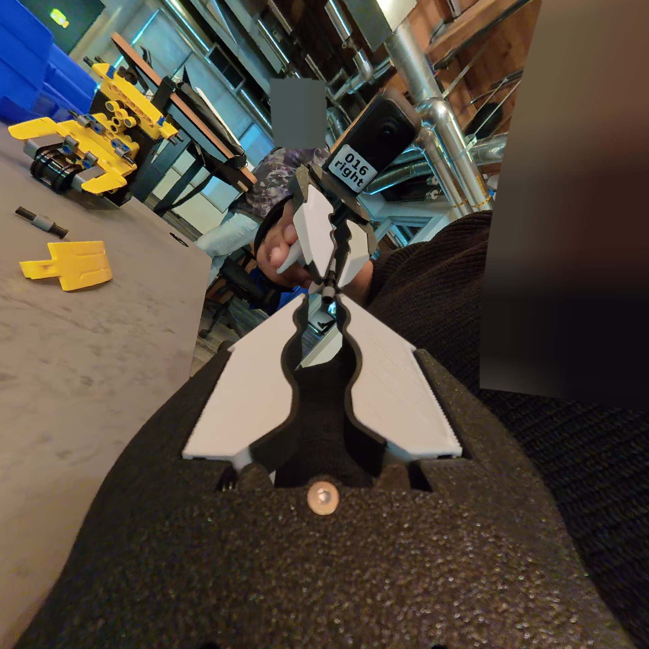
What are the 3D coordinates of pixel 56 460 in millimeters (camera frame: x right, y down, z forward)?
(-78, 40, 79)

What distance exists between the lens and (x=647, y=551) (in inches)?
4.26

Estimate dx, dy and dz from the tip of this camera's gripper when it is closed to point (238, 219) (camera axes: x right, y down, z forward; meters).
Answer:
(-0.493, -0.586, 1.401)

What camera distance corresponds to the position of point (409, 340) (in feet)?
0.82

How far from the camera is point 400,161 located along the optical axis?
3.21 metres

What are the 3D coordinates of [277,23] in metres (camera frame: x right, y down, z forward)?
(-0.597, -3.783, 3.422)

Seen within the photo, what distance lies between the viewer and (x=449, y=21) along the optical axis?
97.00 inches

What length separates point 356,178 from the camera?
0.865ft

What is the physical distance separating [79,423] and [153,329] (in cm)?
9.3

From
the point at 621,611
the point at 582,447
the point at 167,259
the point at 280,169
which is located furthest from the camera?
the point at 280,169

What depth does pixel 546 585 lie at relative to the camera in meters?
0.04

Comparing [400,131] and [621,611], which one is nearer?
[621,611]

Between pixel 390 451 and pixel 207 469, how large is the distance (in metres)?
0.04

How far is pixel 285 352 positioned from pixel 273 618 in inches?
2.54

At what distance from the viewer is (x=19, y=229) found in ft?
0.51

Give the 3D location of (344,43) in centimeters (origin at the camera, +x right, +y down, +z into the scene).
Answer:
(16.9, -240.3, 232.5)

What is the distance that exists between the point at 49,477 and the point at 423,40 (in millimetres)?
3775

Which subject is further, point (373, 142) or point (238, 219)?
point (238, 219)

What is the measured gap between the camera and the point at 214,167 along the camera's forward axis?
5.830 ft

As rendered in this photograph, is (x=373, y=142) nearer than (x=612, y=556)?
No

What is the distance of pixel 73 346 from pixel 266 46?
5.09m

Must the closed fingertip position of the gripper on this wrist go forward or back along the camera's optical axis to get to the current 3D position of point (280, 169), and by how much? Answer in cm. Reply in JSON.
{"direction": "forward", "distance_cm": 144.8}

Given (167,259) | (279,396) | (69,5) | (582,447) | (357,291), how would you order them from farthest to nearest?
(69,5) → (357,291) → (167,259) → (582,447) → (279,396)

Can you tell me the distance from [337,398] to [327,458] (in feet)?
0.19

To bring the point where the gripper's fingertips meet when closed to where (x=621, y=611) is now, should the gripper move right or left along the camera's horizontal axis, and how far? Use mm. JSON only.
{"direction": "right", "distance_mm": 114}

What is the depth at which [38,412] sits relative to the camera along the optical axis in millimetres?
86

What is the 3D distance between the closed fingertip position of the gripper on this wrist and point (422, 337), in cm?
12.7
